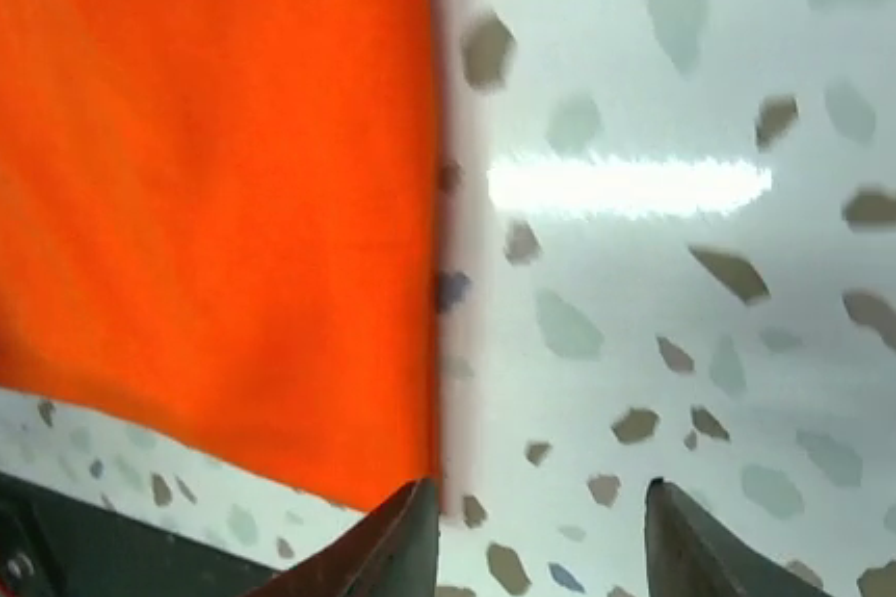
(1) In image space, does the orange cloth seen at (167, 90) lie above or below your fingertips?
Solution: In the photo, the orange cloth seen at (167, 90) is above the fingertips.
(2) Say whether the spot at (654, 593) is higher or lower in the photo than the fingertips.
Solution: The spot at (654, 593) is lower in the photo.
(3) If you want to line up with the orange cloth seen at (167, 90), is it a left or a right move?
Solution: I'm going with left.
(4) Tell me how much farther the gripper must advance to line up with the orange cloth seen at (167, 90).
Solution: Still 0.113 metres.
